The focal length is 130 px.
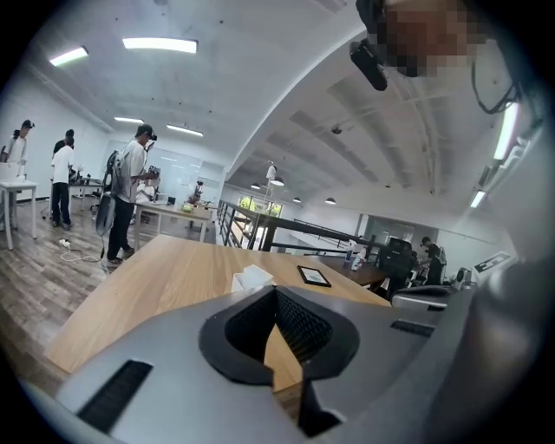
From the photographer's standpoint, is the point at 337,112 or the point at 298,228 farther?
the point at 337,112

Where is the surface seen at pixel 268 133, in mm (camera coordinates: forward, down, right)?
(1670, -1272, -102)

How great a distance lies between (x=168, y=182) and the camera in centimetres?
374.6

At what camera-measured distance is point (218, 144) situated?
4343 millimetres

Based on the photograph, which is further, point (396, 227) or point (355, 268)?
point (396, 227)

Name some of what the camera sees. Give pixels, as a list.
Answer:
- ceiling strip lamps (159,44)

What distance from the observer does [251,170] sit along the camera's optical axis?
19.615 feet

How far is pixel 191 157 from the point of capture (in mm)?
3994

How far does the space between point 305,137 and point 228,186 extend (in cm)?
386.8

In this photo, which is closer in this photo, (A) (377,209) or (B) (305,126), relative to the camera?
(B) (305,126)

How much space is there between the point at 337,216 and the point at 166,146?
293.79 inches

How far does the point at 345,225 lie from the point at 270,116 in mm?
5369

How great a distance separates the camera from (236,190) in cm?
586.2

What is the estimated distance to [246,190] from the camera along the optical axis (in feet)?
19.719

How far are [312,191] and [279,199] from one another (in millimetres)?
1795

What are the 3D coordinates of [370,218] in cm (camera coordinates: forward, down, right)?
(516.1, -19.6, 429.9)

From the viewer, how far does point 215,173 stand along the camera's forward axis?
4.594 meters

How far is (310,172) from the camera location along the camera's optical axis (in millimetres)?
5588
